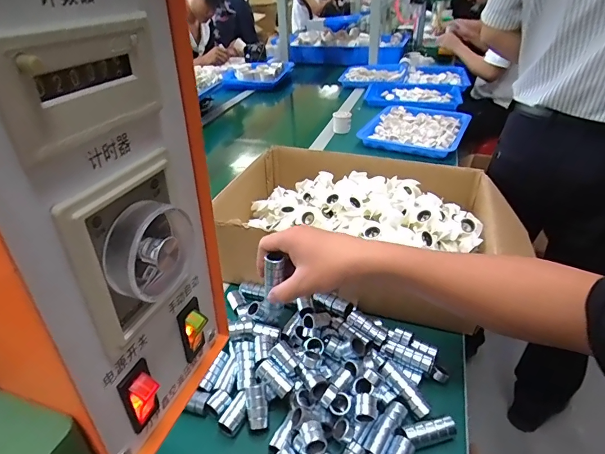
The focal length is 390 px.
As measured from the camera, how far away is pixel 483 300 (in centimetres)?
38.9

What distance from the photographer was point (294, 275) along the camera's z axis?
408 mm

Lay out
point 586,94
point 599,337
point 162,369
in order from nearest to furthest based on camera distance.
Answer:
point 162,369
point 599,337
point 586,94

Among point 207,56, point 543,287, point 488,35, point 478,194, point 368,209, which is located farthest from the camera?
point 207,56

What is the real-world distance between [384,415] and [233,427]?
0.522 feet

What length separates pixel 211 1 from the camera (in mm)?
1857

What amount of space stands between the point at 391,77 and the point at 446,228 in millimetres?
1192

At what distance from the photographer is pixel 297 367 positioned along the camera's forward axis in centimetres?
44.5

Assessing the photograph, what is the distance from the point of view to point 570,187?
0.847m

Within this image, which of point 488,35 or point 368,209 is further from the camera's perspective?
point 488,35

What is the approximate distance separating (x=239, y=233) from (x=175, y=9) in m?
0.428

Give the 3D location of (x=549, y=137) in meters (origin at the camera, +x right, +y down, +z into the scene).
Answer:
(0.532, -0.192, 0.848)

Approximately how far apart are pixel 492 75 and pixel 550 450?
1.453m

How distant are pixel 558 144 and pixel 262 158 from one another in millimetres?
628

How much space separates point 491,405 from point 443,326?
2.908 feet

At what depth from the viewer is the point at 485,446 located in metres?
1.116

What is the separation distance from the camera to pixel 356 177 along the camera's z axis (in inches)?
28.46

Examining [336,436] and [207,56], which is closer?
[336,436]

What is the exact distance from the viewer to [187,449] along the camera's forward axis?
1.341 ft

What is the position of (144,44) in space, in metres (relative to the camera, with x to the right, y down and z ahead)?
(-0.047, -0.055, 0.118)

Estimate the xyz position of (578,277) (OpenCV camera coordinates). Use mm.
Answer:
(255, 47, 364)

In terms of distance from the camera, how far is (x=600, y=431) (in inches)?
43.58

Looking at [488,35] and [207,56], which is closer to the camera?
[488,35]
